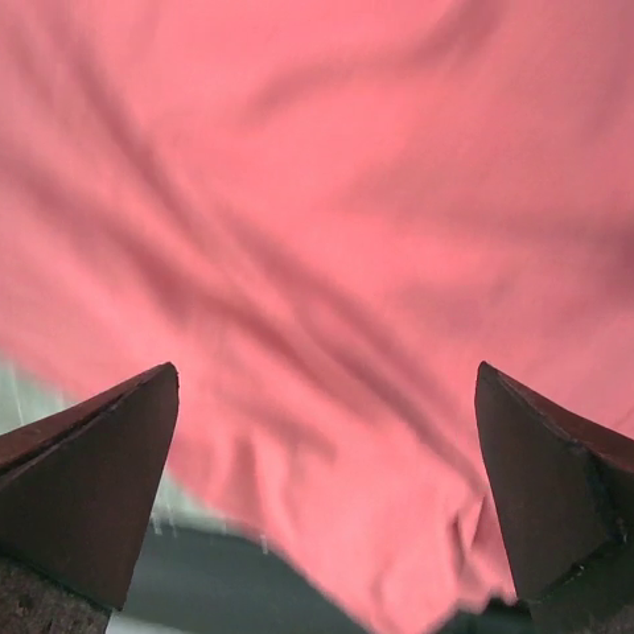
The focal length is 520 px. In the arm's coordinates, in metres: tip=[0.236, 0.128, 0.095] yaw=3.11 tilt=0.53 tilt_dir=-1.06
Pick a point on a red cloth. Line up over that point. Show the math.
Red cloth: at (326, 205)
Spot straight below the gripper: (389, 277)
Offset right in the picture ~ -0.028 m
Offset up in the picture ~ 0.030 m
Picture right, in the arm's axes = (cos(yaw), sin(yaw)) = (cos(3.11), sin(3.11)) = (-1.000, 0.032)
Picture up, in the arm's axes = (-sin(yaw), cos(yaw)) = (-0.032, -1.000)
Move = offset right * picture right + offset up * picture up = -0.028 * (-1.000, 0.032) + 0.030 * (-0.032, -1.000) = (0.027, -0.031) m
Goal = tip + move = (0.236, 0.128) + (0.027, -0.031) = (0.263, 0.097) m
Distance to move = sqrt(0.027**2 + (-0.031)**2) = 0.041 m
Lined up already (within 0.02 m)? 0.041 >= 0.02, so no
